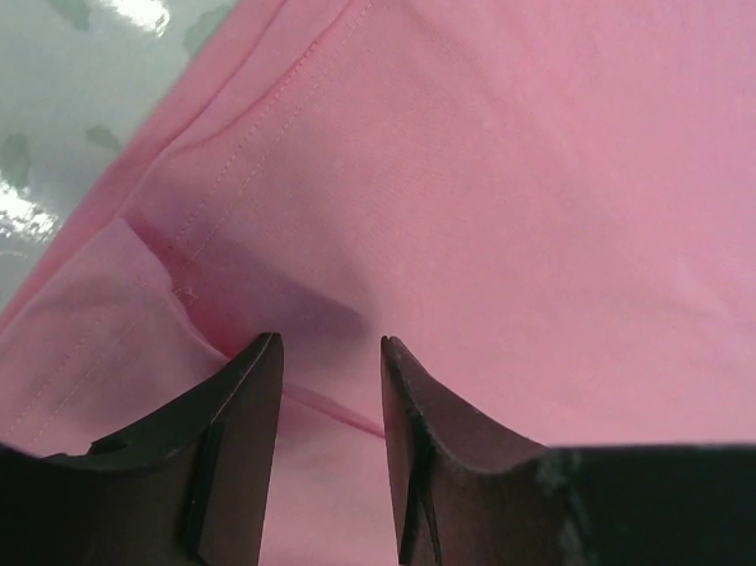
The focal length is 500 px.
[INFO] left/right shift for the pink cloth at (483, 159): Right 1.9 inches.
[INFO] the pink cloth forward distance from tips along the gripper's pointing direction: 1.9 inches.
